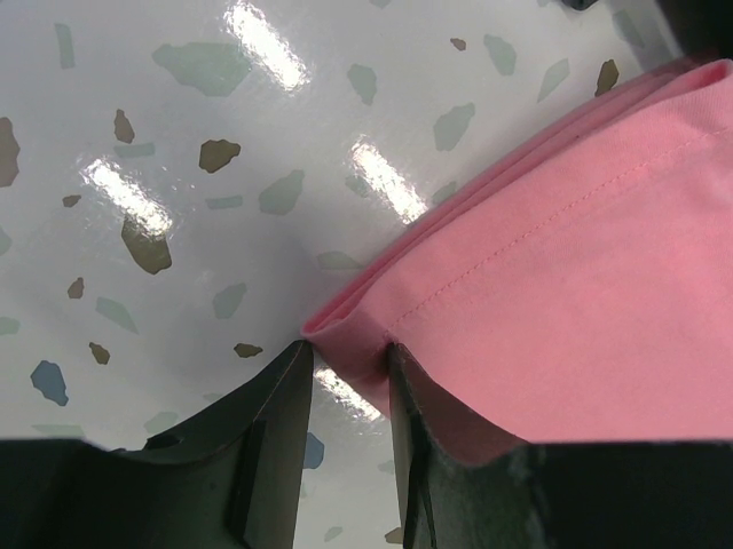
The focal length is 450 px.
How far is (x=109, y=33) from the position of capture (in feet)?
0.380

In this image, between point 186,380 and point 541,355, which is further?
point 541,355

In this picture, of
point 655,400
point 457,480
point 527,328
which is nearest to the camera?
point 457,480

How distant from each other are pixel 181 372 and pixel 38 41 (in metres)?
0.100

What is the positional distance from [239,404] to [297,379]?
0.024m

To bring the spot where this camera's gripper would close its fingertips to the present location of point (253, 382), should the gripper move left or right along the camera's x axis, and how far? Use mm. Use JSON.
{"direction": "left", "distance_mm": 20}

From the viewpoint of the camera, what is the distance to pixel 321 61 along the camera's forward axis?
0.418ft

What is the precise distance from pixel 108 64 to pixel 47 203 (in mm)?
42

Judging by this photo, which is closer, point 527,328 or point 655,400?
point 527,328

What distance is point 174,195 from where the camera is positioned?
130 mm

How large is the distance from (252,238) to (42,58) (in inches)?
2.75

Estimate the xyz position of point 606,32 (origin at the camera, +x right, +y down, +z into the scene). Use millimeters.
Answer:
(74, -78, 140)

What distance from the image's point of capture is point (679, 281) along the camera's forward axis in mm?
169

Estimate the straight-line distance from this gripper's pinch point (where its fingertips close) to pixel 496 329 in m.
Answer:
0.054

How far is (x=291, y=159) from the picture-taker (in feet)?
0.437

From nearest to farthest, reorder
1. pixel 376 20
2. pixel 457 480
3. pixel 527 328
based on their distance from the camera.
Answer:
pixel 457 480, pixel 376 20, pixel 527 328

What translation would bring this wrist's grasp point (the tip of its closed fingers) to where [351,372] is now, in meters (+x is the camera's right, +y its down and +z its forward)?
(0.000, 0.008, 0.005)

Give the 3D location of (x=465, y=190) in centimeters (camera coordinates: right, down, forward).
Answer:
(3.0, -2.9, 14.5)

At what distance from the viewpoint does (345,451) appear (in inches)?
6.51

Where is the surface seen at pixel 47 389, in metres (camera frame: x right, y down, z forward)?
(-0.102, 0.035, 0.138)

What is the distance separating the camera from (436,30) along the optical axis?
0.131 metres

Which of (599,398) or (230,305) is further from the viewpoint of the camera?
(599,398)

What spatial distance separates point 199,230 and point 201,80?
1.66 inches

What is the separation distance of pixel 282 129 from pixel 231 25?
0.098 feet

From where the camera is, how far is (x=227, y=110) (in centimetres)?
12.6

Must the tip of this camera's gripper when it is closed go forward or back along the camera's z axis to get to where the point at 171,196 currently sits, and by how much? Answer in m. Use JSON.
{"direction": "back", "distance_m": 0.019}

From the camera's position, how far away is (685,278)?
16.9cm
